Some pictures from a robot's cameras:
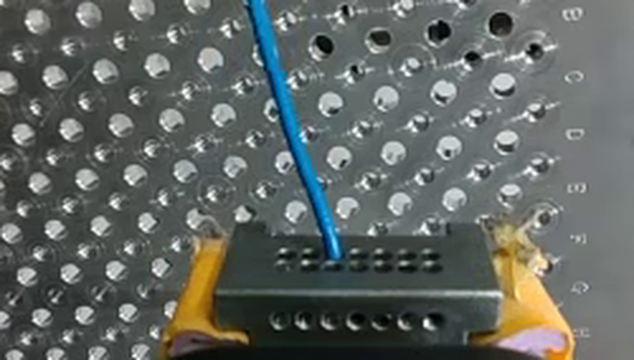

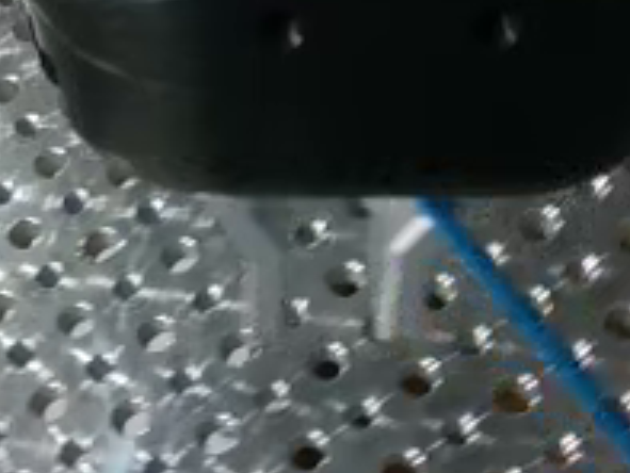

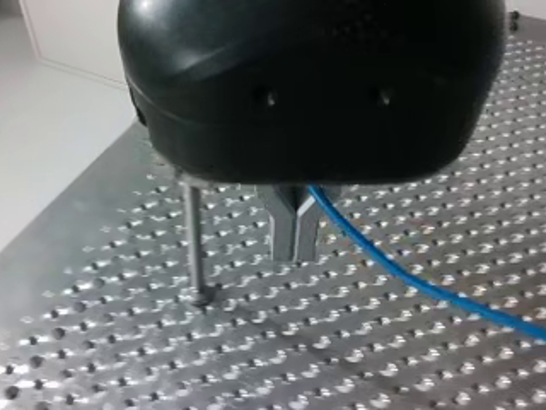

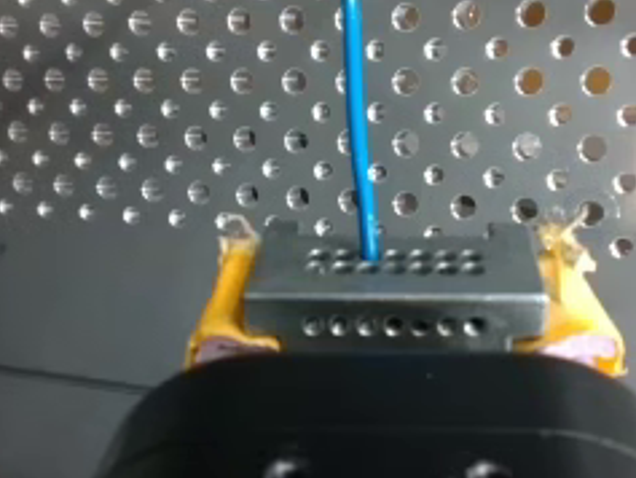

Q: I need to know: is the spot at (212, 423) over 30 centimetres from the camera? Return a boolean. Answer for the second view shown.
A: False
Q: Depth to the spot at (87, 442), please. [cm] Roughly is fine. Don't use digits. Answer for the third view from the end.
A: Twenty-one centimetres.
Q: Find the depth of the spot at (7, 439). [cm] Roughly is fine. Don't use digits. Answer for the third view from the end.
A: Twenty-one centimetres.
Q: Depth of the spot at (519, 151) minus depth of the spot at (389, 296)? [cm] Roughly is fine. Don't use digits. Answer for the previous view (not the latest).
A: Eleven centimetres.
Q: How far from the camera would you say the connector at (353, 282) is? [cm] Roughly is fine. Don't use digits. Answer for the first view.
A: Eleven centimetres.
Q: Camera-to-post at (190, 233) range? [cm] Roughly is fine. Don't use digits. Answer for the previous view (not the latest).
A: Twenty-eight centimetres.
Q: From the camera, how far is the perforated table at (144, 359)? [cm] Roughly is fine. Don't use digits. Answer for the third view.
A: Twenty-nine centimetres.
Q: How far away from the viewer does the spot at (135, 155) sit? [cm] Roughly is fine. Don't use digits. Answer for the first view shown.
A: Twenty-nine centimetres.
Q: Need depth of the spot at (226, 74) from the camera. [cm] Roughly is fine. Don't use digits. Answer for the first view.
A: Twenty-eight centimetres.
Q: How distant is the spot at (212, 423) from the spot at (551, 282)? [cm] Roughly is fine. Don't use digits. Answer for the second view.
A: Eight centimetres.
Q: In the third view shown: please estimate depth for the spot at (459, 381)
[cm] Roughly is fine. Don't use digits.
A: Thirty centimetres.
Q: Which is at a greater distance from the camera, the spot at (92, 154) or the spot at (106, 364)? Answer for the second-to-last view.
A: The spot at (92, 154).
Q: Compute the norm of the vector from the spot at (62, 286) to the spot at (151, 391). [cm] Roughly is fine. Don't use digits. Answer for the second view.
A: Four centimetres.
